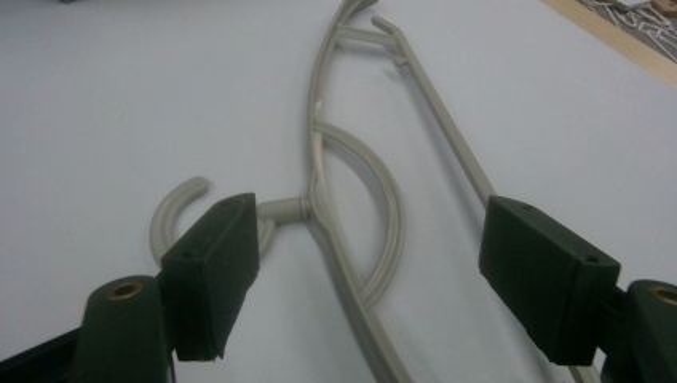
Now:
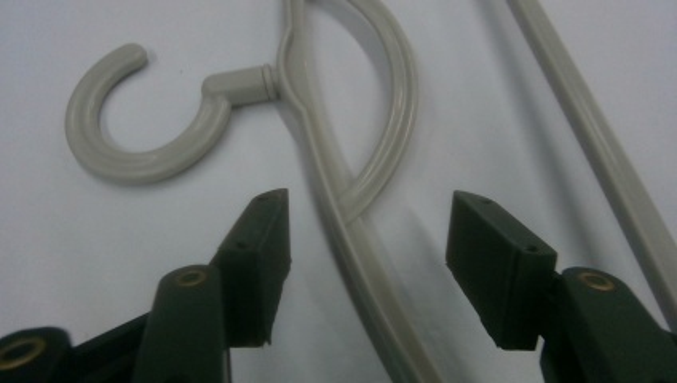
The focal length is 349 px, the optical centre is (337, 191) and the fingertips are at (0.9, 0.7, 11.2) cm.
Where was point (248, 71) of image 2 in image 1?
[288, 200]
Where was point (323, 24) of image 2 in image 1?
[336, 166]
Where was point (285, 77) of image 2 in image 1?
[314, 204]
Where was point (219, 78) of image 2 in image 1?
[267, 205]
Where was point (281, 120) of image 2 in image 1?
[310, 235]
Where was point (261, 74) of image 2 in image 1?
[298, 202]
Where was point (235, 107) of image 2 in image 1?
[277, 225]
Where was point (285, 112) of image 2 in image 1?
[312, 229]
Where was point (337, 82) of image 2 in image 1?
[349, 209]
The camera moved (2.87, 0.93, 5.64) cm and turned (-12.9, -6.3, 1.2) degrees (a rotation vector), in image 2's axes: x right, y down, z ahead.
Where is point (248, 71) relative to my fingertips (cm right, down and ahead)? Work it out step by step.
Same point in image 1: (288, 200)
Lens distortion: small
Corrected for the turn = (288, 200) rotated by (12.9, 6.3, -1.2) degrees = (326, 121)
Disparity in x = 326 - 248 = 78 px
Pixels from centre = 326 - 337 = -11 px
Depth = (focal length · move right - pixels from centre · move ahead) / disparity = (349 · 2.87 - (-11) · 5.64) / 78 = (1001.63 - (-62.04)) / 78 = 1063.67 / 78 = 13.6 cm
Right of the camera = (x - centre x) · depth / focal length = (248 - 337) · 13.6 / 349 = -3.5 cm
Down from the camera = (y - centre y) · depth / focal length = (71 - 191) · 13.6 / 349 = -4.7 cm
Offset = (right, down, depth) - fingertips = (-3.5, -4.7, 13.6) - (0.9, 0.7, 11.2) = (-4.4, -5.4, 2.4) cm
Would closing now pinch that exact spot? no
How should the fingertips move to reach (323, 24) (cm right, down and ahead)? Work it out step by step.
Same point in image 1: (336, 166)
Lens distortion: small
Corrected for the turn = (336, 166) rotated by (12.9, 6.3, -1.2) degrees = (374, 83)
Disparity in y = 83 - 24 = 59 px
Pixels from centre = 83 - 191 = -108 px
Depth = (focal length · move down - pixels from centre · move ahead) / disparity = (349 · 0.93 - (-108) · 5.64) / 59 = (324.57 - (-609.12)) / 59 = 933.69 / 59 = 15.8 cm
Right of the camera = (x - centre x) · depth / focal length = (323 - 337) · 15.8 / 349 = -0.6 cm
Down from the camera = (y - centre y) · depth / focal length = (24 - 191) · 15.8 / 349 = -7.6 cm
Offset = (right, down, depth) - fingertips = (-0.6, -7.6, 15.8) - (0.9, 0.7, 11.2) = (-1.5, -8.3, 4.6) cm
Would closing now pinch that exact spot? no
